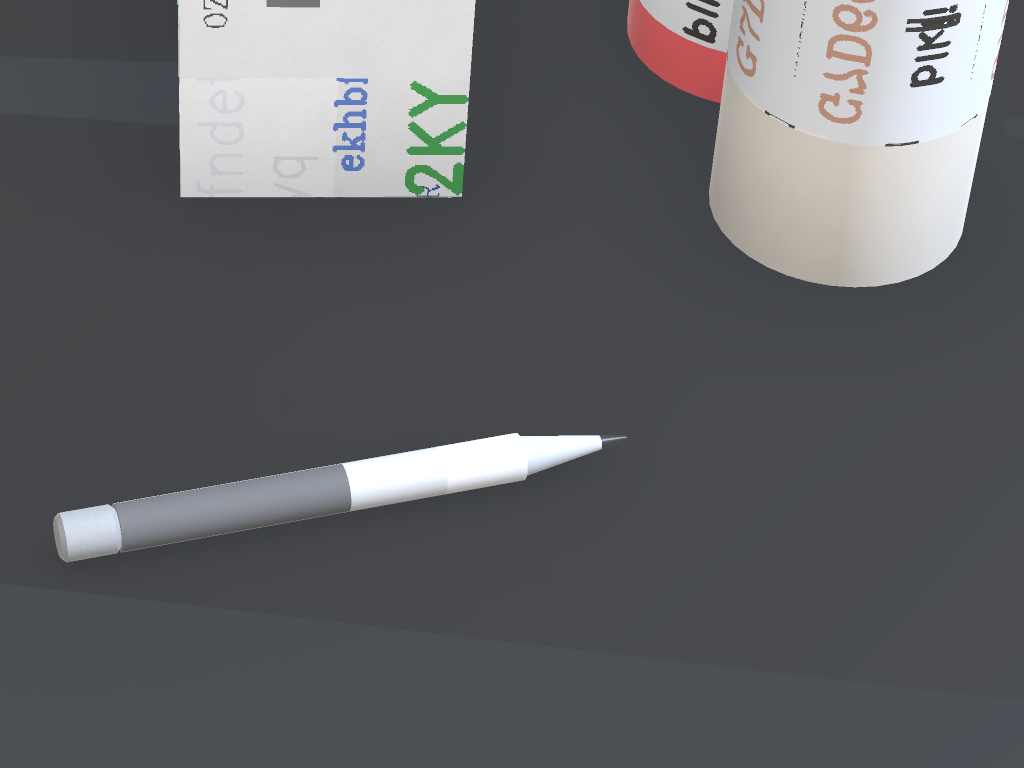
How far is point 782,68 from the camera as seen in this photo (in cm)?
69.9

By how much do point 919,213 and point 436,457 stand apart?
133mm

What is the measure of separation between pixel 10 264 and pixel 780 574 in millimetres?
189

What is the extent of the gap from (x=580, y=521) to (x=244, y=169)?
12.8 centimetres

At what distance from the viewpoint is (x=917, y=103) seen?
0.697 metres

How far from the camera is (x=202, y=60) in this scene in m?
0.712

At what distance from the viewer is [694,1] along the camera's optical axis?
76.5cm

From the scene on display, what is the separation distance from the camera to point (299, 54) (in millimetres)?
713

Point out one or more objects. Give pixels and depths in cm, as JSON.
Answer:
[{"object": "pen", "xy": [313, 493], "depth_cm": 65.4}]

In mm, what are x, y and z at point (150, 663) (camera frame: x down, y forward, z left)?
(55, 627, 71)

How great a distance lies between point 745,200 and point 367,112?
8.8 centimetres

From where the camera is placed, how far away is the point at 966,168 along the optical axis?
0.724 metres

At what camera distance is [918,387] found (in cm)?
70.4

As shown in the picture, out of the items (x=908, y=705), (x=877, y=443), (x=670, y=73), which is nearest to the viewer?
(x=908, y=705)

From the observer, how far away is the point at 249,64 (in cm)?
71.4

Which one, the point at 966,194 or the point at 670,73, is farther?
the point at 670,73

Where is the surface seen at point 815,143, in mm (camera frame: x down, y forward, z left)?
(-53, 706, -67)

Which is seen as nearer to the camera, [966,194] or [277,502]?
[277,502]
